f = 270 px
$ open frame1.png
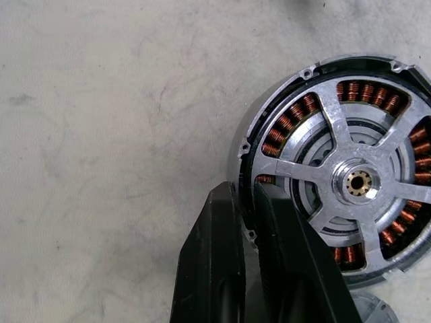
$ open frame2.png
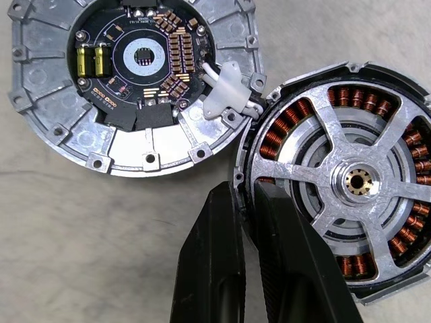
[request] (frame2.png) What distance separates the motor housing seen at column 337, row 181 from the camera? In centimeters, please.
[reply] 9.8
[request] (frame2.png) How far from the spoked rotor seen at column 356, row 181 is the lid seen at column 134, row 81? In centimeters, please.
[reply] 9.3
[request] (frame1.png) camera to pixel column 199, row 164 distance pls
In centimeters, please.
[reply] 11.9
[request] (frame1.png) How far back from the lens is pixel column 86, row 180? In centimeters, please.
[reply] 10.7
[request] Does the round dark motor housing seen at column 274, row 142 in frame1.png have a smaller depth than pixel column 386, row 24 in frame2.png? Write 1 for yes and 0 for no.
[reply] 1
